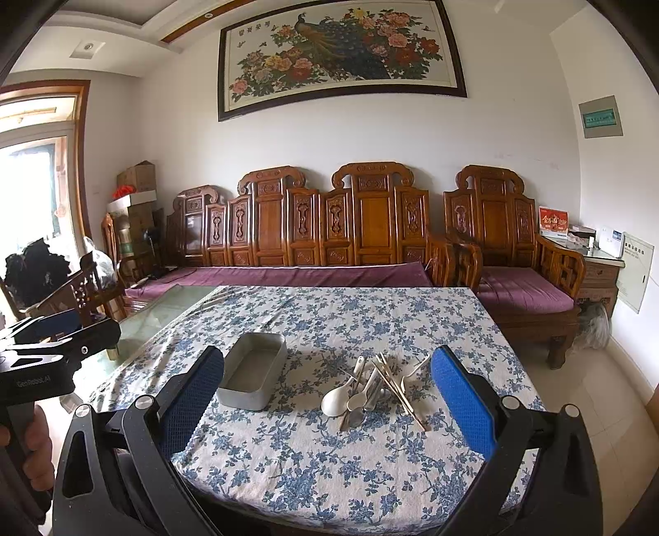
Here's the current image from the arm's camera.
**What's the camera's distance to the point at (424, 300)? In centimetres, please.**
82.7 cm

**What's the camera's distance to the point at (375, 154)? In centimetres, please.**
147.6 cm

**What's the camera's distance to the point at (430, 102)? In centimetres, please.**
126.0 cm

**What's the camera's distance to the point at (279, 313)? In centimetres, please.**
81.7 cm

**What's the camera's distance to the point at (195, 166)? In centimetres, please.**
174.4 cm

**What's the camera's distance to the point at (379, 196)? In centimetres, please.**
150.3 cm

